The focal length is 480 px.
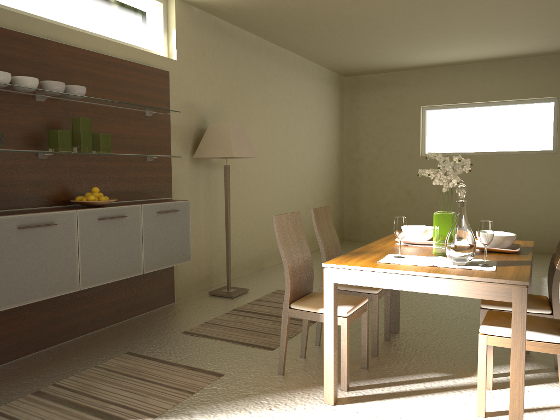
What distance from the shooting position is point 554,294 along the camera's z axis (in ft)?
9.27

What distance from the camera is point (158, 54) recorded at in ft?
15.4

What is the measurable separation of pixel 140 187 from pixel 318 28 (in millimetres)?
2993

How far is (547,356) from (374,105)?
234 inches

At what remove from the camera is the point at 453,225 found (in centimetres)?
253

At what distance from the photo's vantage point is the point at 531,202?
7508 mm

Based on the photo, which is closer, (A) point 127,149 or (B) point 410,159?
(A) point 127,149

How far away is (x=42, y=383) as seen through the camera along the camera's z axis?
299cm

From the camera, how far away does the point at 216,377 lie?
9.99 ft

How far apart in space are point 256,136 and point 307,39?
4.70 feet

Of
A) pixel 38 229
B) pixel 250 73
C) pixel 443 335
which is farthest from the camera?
pixel 250 73

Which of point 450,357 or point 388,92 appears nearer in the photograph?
point 450,357

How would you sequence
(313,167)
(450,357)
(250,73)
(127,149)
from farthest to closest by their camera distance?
(313,167), (250,73), (127,149), (450,357)

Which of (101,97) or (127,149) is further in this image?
(127,149)

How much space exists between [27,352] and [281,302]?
2251 mm

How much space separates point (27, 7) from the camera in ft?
11.6

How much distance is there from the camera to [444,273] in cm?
236

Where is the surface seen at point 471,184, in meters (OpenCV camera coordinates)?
(3.12, -0.41, 7.91)

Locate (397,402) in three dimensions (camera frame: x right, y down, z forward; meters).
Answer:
(0.66, 1.07, 2.70)

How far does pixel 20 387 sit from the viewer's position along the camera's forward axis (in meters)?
2.93

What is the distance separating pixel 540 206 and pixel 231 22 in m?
5.38

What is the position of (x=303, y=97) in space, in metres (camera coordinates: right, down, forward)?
(0.35, -1.70, 7.32)

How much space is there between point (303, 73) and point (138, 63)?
349 cm
